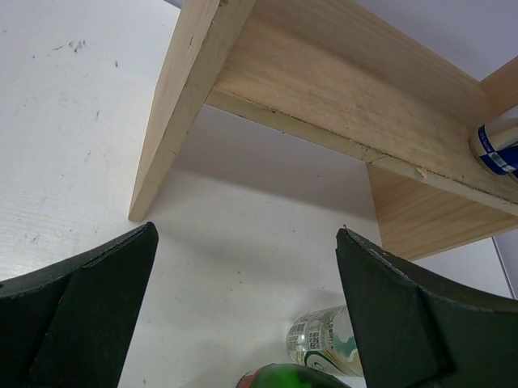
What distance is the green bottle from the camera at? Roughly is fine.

around 26 centimetres

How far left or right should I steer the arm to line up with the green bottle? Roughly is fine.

right: 2 centimetres

